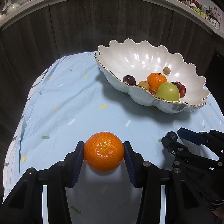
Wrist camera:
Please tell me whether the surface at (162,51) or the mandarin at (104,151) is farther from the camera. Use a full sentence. Depth comparison of the surface at (162,51) and the mandarin at (104,151): the farther is the surface at (162,51).
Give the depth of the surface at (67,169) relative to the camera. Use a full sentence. The camera sees the surface at (67,169) at a depth of 6.7 cm.
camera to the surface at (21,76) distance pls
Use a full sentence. The distance from the camera to the surface at (21,76) is 50.5 cm.
